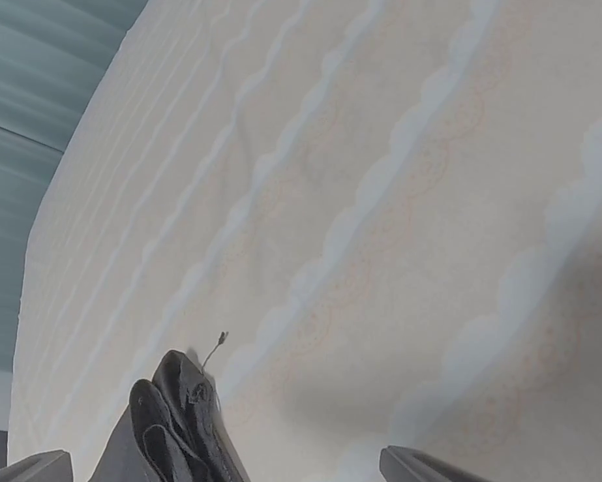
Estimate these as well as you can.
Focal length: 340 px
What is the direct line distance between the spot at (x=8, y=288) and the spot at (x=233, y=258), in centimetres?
194.0 centimetres
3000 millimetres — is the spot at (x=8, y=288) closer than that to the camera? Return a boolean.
True
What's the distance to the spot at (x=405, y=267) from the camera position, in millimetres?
135 millimetres
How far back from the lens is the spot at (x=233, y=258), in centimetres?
20.2 centimetres
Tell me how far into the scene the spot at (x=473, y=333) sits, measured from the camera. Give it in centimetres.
11.0 centimetres
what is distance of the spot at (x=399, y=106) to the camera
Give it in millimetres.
163 millimetres
